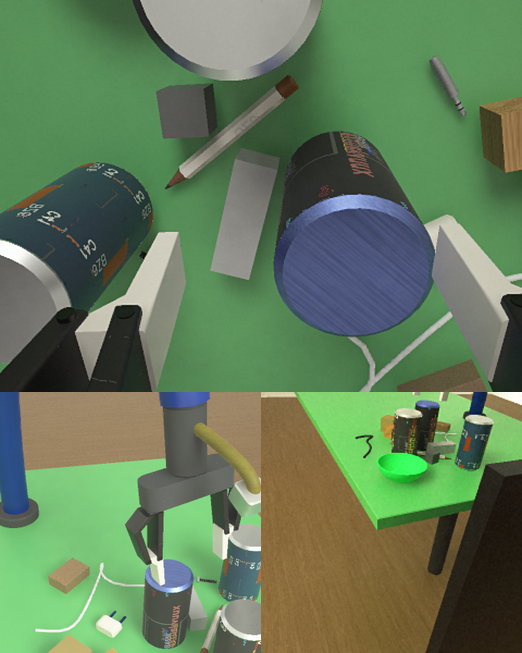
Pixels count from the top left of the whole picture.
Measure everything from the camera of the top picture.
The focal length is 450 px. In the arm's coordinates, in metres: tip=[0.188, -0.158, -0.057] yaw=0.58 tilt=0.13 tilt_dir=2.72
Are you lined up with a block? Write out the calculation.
Block: at (244, 213)
Where the gripper would land: (308, 233)
Error right in the image ≈ -0.040 m
Error up in the image ≈ -0.031 m, after correcting for the viewing angle (in raw pixels, the point is above the landing spot)
Image right, in the arm's axes = (cos(yaw), sin(yaw)) = (cos(0.58), sin(0.58)) = (0.836, 0.548)
Image up, in the arm's axes = (-sin(yaw), cos(yaw)) = (-0.548, 0.836)
Move = error right × image right + error up × image up = -0.040 × (0.836, 0.548) + (-0.031) × (-0.548, 0.836) = (-0.016, -0.048) m
New position = tip + move = (0.188, -0.158) + (-0.016, -0.048) = (0.172, -0.206) m
Distance to move = √((-0.016)² + (-0.048)²) = 0.051 m
Lined up (within 0.02 m)? 0.051 ≥ 0.02, so no
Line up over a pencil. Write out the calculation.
Pencil: at (235, 130)
Where the gripper would land: (308, 233)
Error right in the image ≈ -0.044 m
Error up in the image ≈ 0.017 m
Image right, in the arm's axes = (cos(yaw), sin(yaw)) = (cos(0.58), sin(0.58)) = (0.836, 0.548)
Image up, in the arm's axes = (-sin(yaw), cos(yaw)) = (-0.548, 0.836)
Move = error right × image right + error up × image up = -0.044 × (0.836, 0.548) + 0.017 × (-0.548, 0.836) = (-0.046, -0.010) m
New position = tip + move = (0.188, -0.158) + (-0.046, -0.010) = (0.142, -0.168) m
Distance to move = √((-0.046)² + (-0.010)²) = 0.047 m
Lined up before the move (within 0.02 m)? 0.047 ≥ 0.02, so no
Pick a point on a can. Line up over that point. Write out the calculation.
Can: at (349, 240)
Where the gripper would land: (308, 233)
Error right in the image ≈ 0.016 m
Error up in the image ≈ -0.003 m
Image right, in the arm's axes = (cos(yaw), sin(yaw)) = (cos(0.58), sin(0.58)) = (0.836, 0.548)
Image up, in the arm's axes = (-sin(yaw), cos(yaw)) = (-0.548, 0.836)
Move = error right × image right + error up × image up = 0.016 × (0.836, 0.548) + (-0.003) × (-0.548, 0.836) = (0.015, 0.006) m
New position = tip + move = (0.188, -0.158) + (0.015, 0.006) = (0.203, -0.152) m
Distance to move = √(0.015² + 0.006²) = 0.016 m
Lined up before the move (within 0.02 m)? 0.016 < 0.02, so yes
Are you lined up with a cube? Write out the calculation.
Cube: at (187, 110)
Where the gripper would land: (308, 233)
Error right in the image ≈ -0.069 m
Error up in the image ≈ 0.032 m
Image right, in the arm's axes = (cos(yaw), sin(yaw)) = (cos(0.58), sin(0.58)) = (0.836, 0.548)
Image up, in the arm's axes = (-sin(yaw), cos(yaw)) = (-0.548, 0.836)
Move = error right × image right + error up × image up = -0.069 × (0.836, 0.548) + 0.032 × (-0.548, 0.836) = (-0.075, -0.011) m
New position = tip + move = (0.188, -0.158) + (-0.075, -0.011) = (0.113, -0.169) m
Distance to move = √((-0.075)² + (-0.011)²) = 0.076 m
Lined up (within 0.02 m)? 0.076 ≥ 0.02, so no
